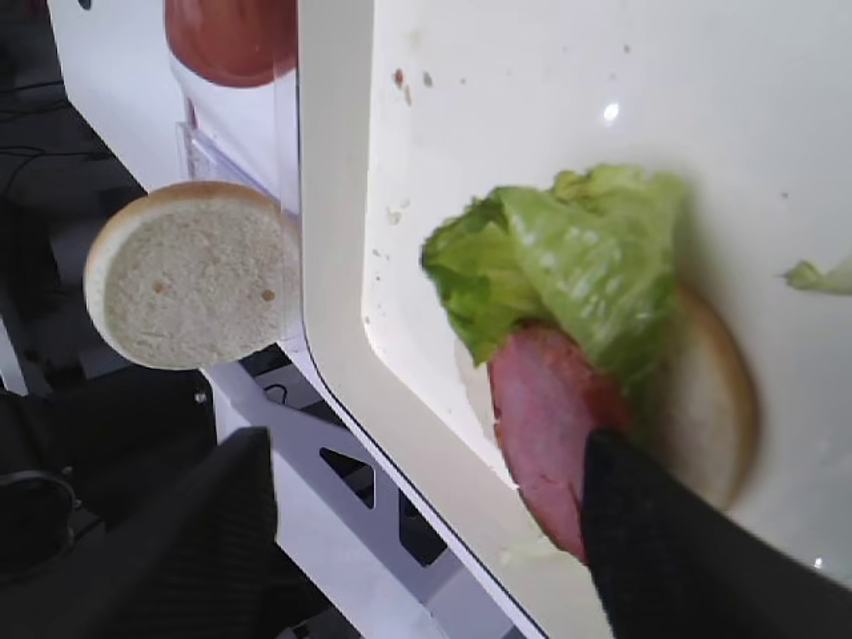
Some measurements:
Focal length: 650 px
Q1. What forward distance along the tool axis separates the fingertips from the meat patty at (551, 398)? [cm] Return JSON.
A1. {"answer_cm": 3.4}

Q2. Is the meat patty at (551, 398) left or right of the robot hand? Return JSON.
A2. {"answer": "right"}

